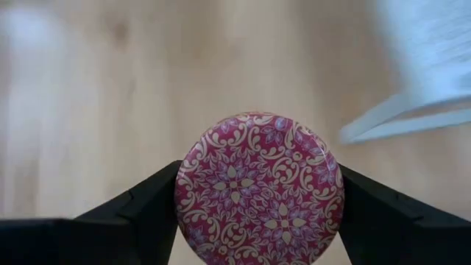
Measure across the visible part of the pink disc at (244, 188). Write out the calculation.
Actual span ≈ 5.6 cm
Edge pixels: (176, 188), (342, 188)
Apparent span = 342 - 176 = 166 px
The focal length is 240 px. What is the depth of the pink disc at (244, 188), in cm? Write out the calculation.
Depth = focal length × actual span / apparent span = 240 × 5.6 / 166 = 8.1 cm
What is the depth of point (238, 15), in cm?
32.4
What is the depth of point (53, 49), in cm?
34.5
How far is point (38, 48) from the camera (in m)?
0.348
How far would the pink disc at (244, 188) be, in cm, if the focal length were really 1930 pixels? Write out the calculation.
Depth = focal length × actual span / apparent span = 1930 × 5.6 / 166 = 65.1 cm
